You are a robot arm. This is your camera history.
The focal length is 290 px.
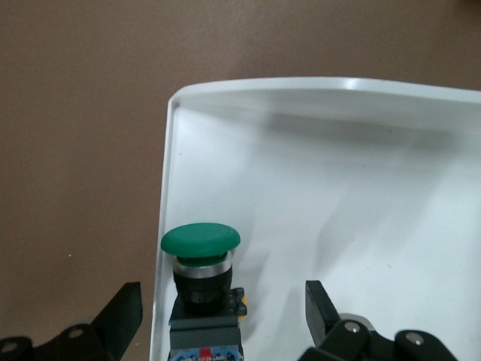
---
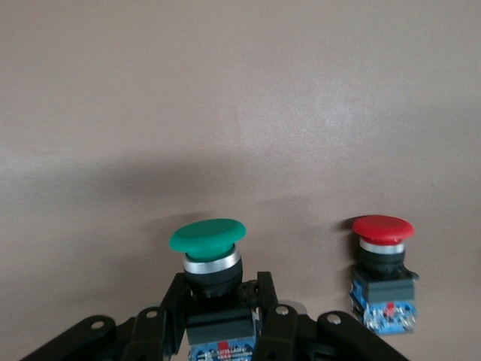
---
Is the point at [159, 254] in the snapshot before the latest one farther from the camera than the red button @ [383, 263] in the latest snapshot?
No
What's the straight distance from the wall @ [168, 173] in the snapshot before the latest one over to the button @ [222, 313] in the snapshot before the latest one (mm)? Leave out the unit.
73
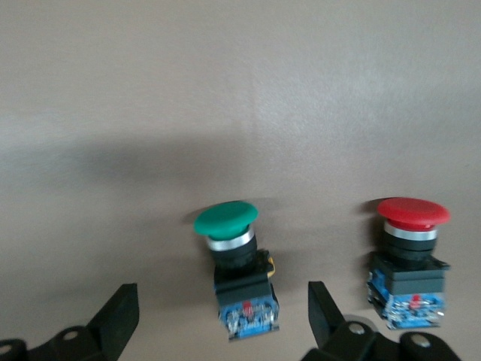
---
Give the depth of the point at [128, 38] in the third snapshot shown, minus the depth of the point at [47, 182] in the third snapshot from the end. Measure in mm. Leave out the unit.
-62
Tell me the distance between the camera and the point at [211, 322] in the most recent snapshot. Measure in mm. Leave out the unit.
207
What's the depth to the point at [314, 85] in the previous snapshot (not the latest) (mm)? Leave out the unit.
207
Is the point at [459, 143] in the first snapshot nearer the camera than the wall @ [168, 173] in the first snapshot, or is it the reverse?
wall @ [168, 173] in the first snapshot
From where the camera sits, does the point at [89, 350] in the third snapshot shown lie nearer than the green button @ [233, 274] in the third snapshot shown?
Yes
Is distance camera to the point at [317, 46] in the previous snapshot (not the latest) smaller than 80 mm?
No
